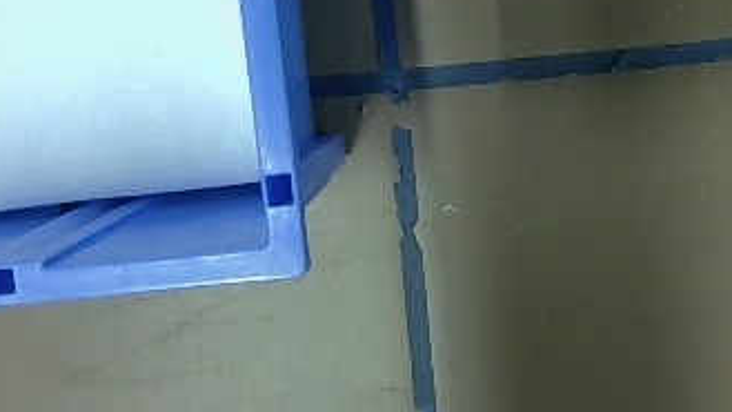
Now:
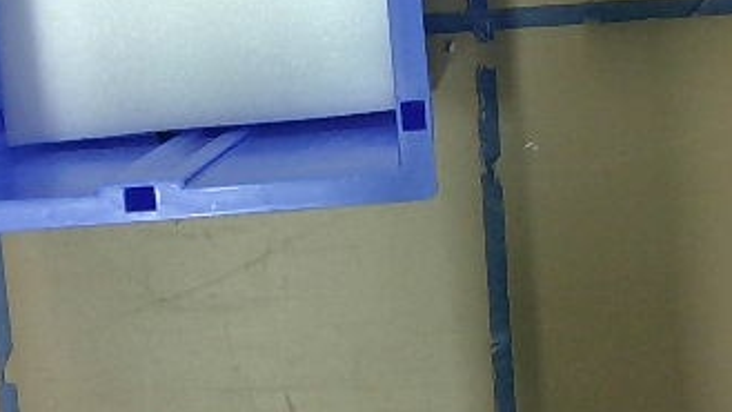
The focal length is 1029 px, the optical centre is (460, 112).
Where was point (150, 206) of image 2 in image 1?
[9, 289]
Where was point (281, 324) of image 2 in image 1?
[197, 398]
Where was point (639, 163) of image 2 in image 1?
[562, 225]
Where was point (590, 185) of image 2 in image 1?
[512, 249]
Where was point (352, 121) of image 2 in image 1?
[256, 189]
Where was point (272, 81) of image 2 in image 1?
[172, 150]
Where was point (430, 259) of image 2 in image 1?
[349, 328]
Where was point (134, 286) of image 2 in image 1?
[46, 361]
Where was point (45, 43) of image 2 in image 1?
out of view
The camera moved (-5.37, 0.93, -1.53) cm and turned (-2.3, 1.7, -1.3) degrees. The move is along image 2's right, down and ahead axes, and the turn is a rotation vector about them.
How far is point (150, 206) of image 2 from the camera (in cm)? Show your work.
Same point in image 1: (9, 289)
Lens distortion: small
Without the rotation = (9, 289) rotated by (2.3, -1.7, 1.3) degrees = (-29, 238)
Disparity in x = -29 − 150 = -179 px
Pixels from centre = -29 − 460 = -489 px
Depth = (focal length × move right − pixels from centre × move ahead) / disparity = (1029 × (-5.37) − (-489) × (-1.53)) / (-179) = (-5525.73 − 748.17) / (-179) = -6273.9 / (-179) = 35.0 cm
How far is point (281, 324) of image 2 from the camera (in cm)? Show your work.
Same point in image 1: (197, 398)
Lens distortion: small
Without the rotation = (197, 398) rotated by (2.3, -1.7, 1.3) degrees = (161, 350)
Disparity in x = 161 − 281 = -120 px
Pixels from centre = 161 − 460 = -299 px
Depth = (focal length × move right − pixels from centre × move ahead) / disparity = (1029 × (-5.37) − (-299) × (-1.53)) / (-120) = (-5525.73 − 457.47) / (-120) = -5983.2 / (-120) = 49.9 cm
